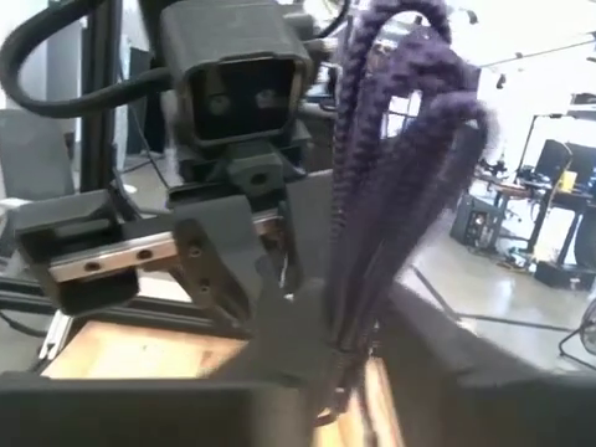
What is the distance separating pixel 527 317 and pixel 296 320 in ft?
12.730

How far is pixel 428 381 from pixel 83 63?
2.164 feet

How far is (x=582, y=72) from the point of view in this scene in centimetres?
439.6

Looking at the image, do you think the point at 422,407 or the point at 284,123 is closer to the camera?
the point at 422,407

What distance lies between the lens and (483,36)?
449.0 centimetres

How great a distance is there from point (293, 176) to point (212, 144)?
0.038 meters

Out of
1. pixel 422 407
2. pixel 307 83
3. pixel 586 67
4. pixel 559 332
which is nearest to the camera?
pixel 422 407

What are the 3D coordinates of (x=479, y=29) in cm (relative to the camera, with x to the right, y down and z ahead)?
(206.1, -219.8, 447.4)

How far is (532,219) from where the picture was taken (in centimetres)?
458.3

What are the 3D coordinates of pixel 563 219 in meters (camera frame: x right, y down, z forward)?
(2.983, -0.048, 4.393)

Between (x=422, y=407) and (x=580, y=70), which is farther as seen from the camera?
(x=580, y=70)

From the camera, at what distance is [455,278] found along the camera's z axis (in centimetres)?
398.2

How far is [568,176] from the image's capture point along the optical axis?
164.90 inches

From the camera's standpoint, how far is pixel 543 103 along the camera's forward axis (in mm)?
4611

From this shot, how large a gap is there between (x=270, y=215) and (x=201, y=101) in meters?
0.056

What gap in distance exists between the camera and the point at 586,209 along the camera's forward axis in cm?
420.1

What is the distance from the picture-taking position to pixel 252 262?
15.4 centimetres
